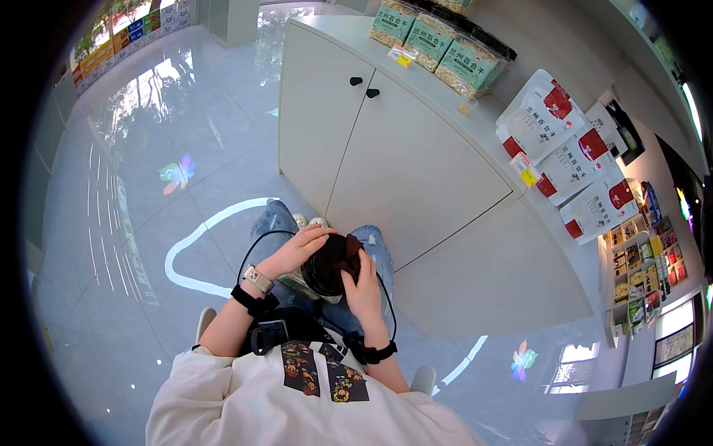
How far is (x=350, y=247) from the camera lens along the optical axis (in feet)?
1.399

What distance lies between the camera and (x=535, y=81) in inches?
12.42

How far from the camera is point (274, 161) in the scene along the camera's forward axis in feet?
3.933

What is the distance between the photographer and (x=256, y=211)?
101.7 cm

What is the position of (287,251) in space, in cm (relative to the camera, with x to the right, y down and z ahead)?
(-14.3, 3.8, 36.1)

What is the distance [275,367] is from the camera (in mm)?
225

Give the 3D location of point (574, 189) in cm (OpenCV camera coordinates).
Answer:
(45.2, -8.7, 35.7)

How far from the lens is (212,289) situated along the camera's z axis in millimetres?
895

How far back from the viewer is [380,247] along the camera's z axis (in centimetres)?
64.8

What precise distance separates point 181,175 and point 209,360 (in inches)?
46.32

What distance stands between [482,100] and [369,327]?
25.61 inches

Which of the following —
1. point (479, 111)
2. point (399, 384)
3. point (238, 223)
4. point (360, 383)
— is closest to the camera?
point (360, 383)

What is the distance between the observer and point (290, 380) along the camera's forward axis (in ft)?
0.677

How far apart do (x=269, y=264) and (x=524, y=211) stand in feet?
1.631

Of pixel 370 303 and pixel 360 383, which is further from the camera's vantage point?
pixel 370 303

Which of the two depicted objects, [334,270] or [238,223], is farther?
[238,223]

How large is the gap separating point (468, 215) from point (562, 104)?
353 millimetres

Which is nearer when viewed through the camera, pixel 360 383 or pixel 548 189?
pixel 360 383

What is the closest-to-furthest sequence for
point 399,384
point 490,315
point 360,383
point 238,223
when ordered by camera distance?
1. point 360,383
2. point 399,384
3. point 490,315
4. point 238,223

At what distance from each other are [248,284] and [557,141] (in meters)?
0.651

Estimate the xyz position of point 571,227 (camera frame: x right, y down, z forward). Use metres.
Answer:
(0.477, -0.001, 0.396)

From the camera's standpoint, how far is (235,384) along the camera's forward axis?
0.670ft

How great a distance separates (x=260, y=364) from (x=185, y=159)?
1.333 m
